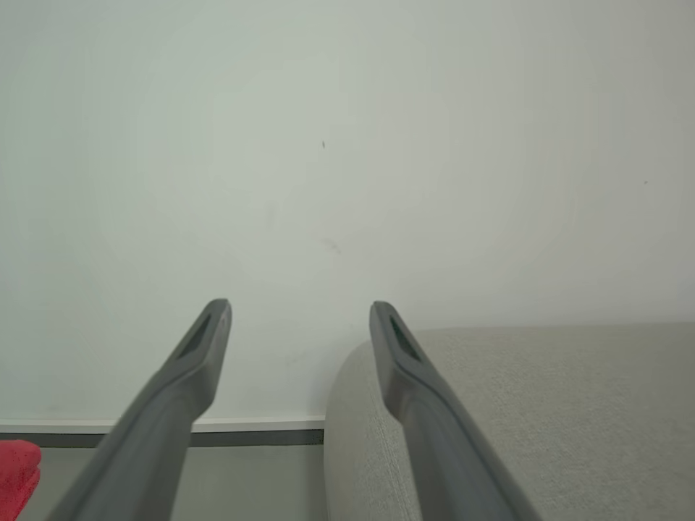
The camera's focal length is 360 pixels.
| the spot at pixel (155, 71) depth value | 49.0 centimeters |
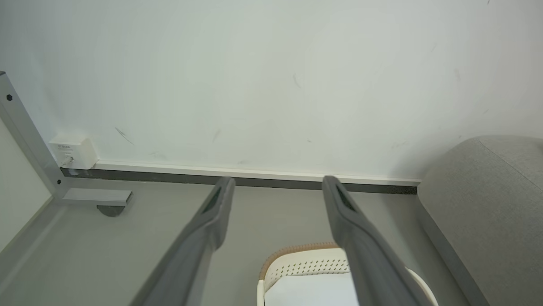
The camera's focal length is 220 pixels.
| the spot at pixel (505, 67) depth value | 56.1 centimeters |
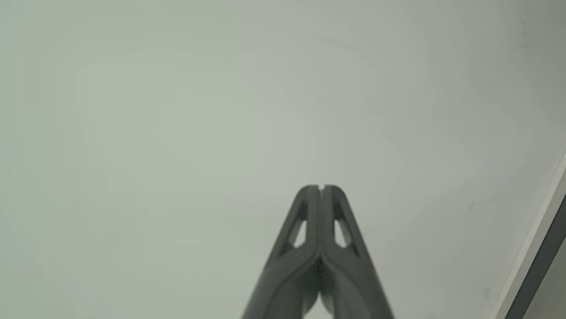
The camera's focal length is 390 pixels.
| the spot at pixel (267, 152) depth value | 59.7 centimeters |
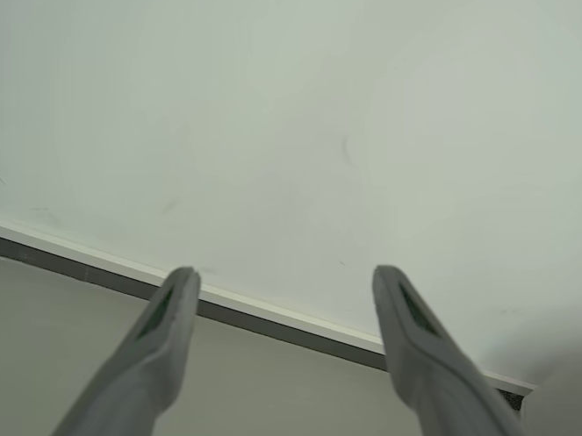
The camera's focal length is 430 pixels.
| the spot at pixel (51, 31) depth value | 52.0 centimeters |
